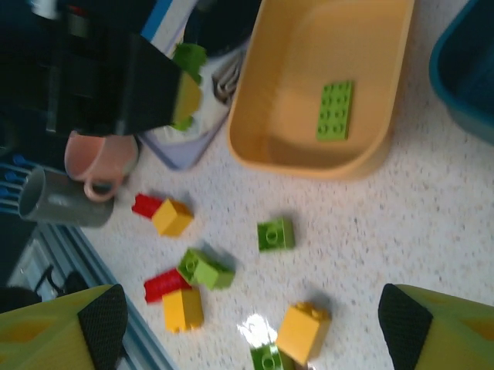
Answer true or false: in the wrist camera view, the gripper is to the right of the red lego at (168,281). True
From the camera's view, to catch the yellow lego at (306,324) before it topples sideways into the red lego at (168,281), put the support on its right or left side? Left
If the gripper closed right now aiming at the yellow lego at (306,324), on which side of the gripper, from the camera's view, would the yellow lego at (306,324) be left behind, right or left? Right
